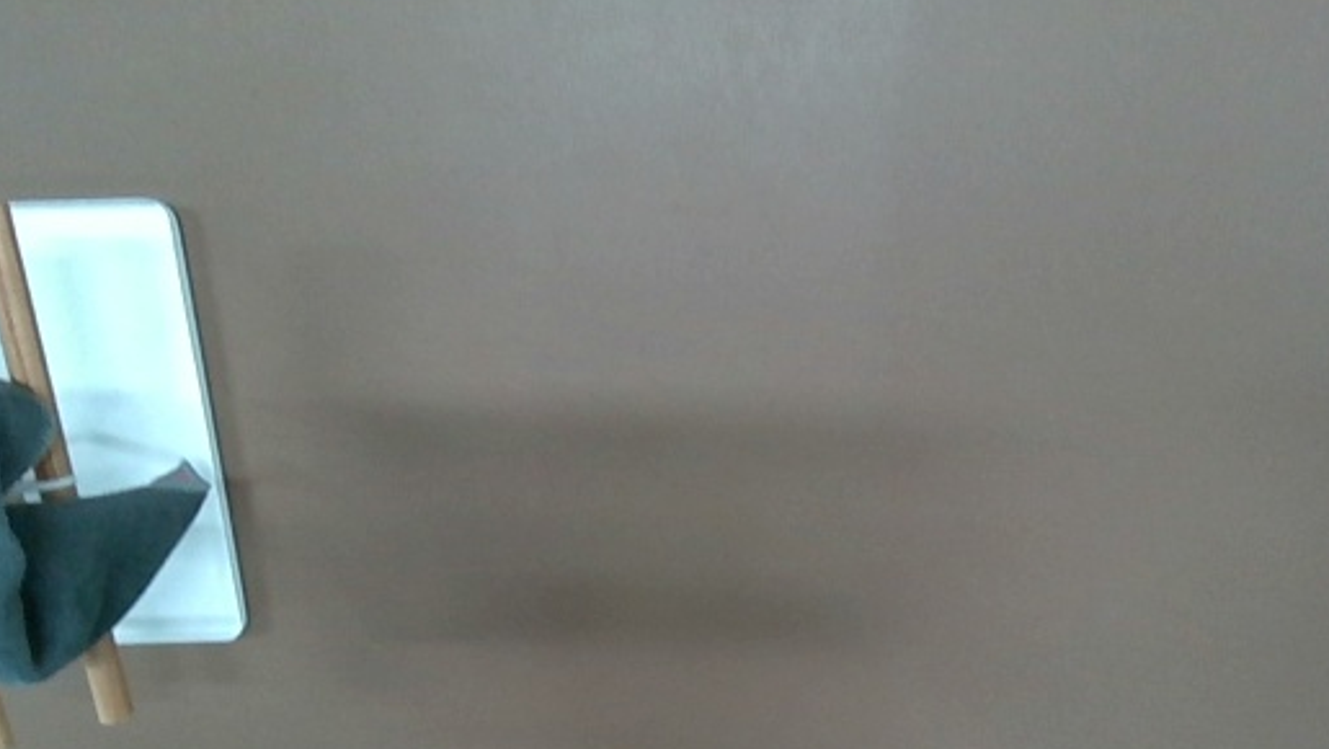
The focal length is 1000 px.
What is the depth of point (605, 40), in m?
0.478
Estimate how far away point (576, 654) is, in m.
0.579
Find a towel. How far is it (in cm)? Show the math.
Location: (14, 561)
Opposite edges: (38, 399), (38, 680)
Size in the image = 680 - 399 = 281 px
Actual size: about 11.7 cm
Distance from the camera = focal length * actual size / size in the image = 1000 * 11.7 / 281 = 41.6 cm
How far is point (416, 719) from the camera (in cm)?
59.1
